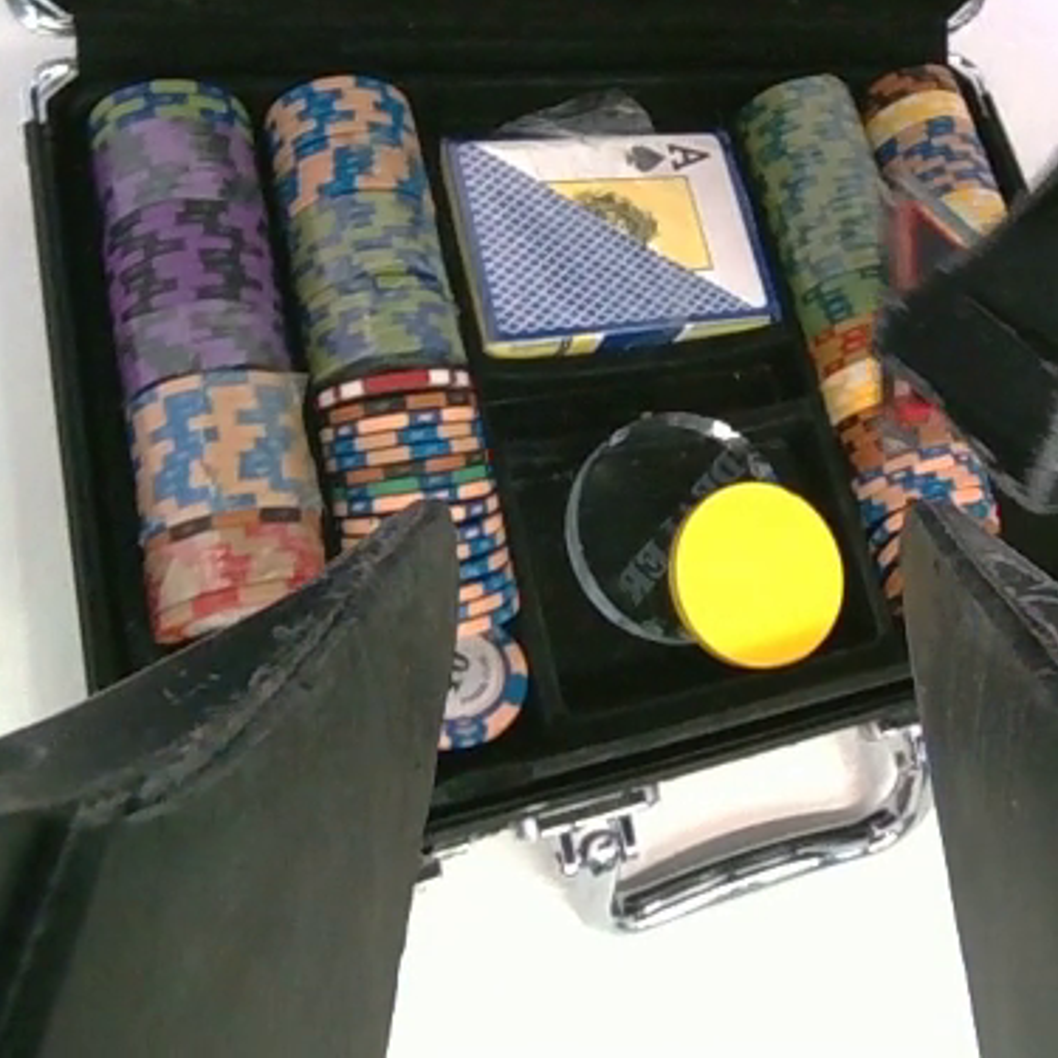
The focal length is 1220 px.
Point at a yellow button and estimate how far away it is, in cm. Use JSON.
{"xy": [757, 562], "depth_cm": 32.7}
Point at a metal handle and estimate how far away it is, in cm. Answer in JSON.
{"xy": [630, 904], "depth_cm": 30.4}
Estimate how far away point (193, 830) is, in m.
0.068
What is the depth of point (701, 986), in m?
0.310
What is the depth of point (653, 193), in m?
0.363
